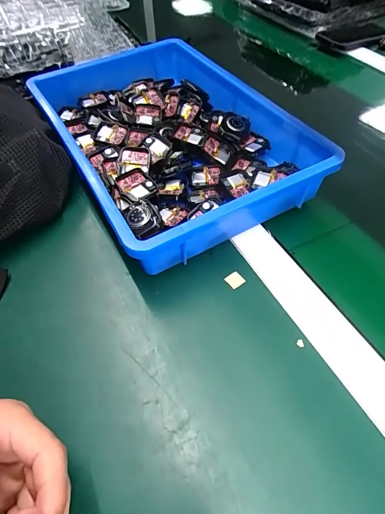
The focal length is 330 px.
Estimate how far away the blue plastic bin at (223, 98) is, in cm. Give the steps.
Edges: (143, 45), (252, 228)
Physical size ≈ 27.9 cm
Apparent size = √((252 − 143)² + (228 − 45)²) = 213 px
Depth = focal length × physical size / apparent size = 330 × 27.9 / 213 = 43.2 cm
